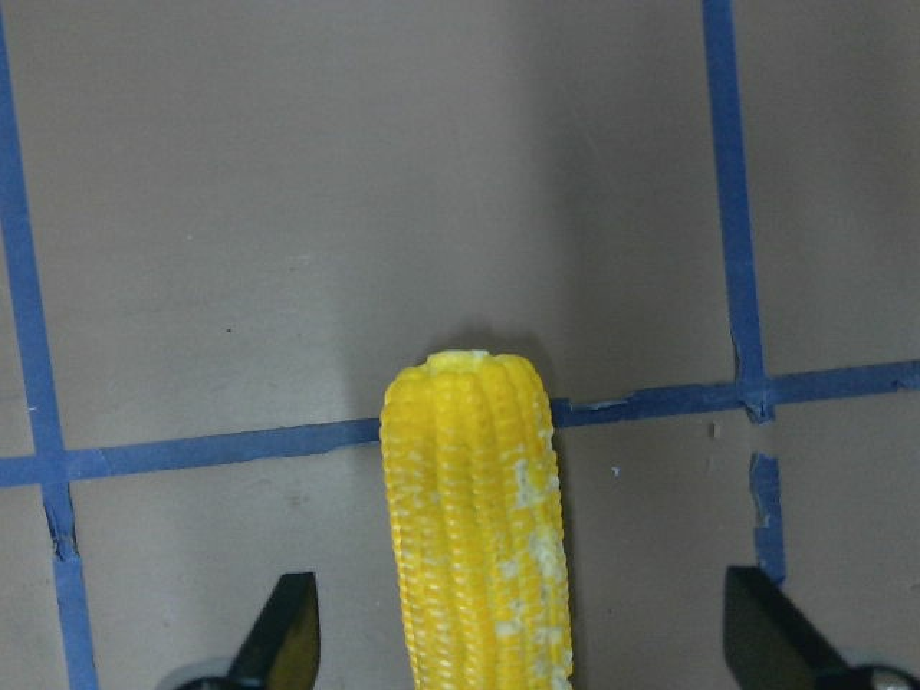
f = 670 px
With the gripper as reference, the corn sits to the left.
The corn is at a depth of 7 inches.
